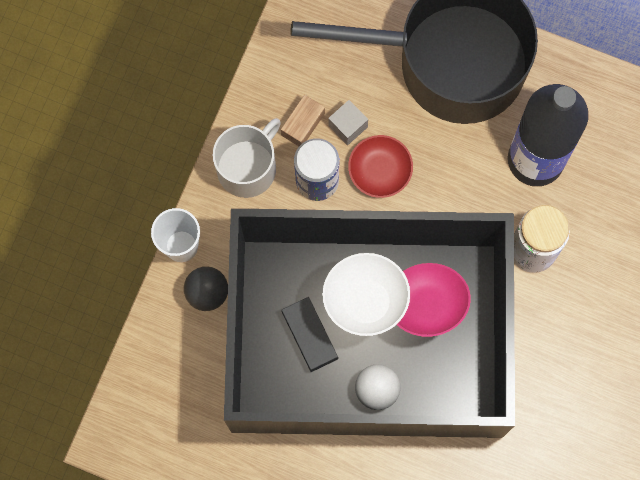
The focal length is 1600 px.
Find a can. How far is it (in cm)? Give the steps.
Position in the image: (316, 169)
Opposite edges: (295, 169), (338, 169)
Apparent size = 338 - 295 = 43 px
True size: about 6.3 cm
Depth = focal length * true size / apparent size = 1600 * 6.3 / 43 = 234.4 cm
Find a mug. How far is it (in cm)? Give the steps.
Position in the image: (246, 159)
Opposite edges: (240, 196), (248, 125)
Apparent size = sqrt((248 - 240)^2 + (196 - 125)^2) = 71 px
True size: about 10.7 cm
Depth = focal length * true size / apparent size = 1600 * 10.7 / 71 = 241.1 cm
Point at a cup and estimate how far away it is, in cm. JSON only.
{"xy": [176, 234], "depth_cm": 242.6}
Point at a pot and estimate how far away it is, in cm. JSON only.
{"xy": [455, 54], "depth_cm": 248.5}
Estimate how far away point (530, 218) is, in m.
2.278
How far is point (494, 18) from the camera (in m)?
2.497
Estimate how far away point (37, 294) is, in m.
3.364
